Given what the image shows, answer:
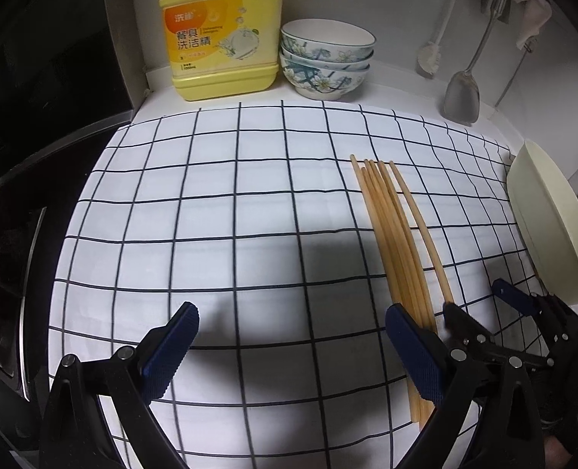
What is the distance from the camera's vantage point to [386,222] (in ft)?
0.599

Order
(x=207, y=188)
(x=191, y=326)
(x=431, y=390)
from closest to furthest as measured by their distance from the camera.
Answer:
(x=431, y=390) < (x=191, y=326) < (x=207, y=188)

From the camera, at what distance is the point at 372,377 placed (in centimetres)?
12.7

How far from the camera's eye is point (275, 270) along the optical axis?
6.29 inches

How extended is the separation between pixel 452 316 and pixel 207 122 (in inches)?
11.38

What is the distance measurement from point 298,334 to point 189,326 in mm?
72

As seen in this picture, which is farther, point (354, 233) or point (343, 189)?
point (343, 189)

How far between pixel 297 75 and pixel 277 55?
42mm

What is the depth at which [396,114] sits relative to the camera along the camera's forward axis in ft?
0.817

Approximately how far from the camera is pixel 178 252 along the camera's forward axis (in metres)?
0.159

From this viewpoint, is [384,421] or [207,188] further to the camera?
[207,188]

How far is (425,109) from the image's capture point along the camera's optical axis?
1.025 ft

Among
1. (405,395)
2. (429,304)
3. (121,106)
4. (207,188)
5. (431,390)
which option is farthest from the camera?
(121,106)

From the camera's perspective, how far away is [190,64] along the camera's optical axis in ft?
0.668

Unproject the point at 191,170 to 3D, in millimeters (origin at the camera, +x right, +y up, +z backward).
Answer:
(-89, 59, -195)

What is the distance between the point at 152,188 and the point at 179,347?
0.154 meters

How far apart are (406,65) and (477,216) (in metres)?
0.297

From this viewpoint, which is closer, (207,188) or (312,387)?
(312,387)

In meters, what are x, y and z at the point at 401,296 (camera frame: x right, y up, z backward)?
(0.083, -0.045, -0.154)

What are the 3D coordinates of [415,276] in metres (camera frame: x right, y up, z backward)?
(0.098, -0.032, -0.162)

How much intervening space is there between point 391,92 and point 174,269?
0.406 meters

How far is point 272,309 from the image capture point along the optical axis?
0.481 feet

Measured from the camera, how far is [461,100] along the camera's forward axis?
265 millimetres
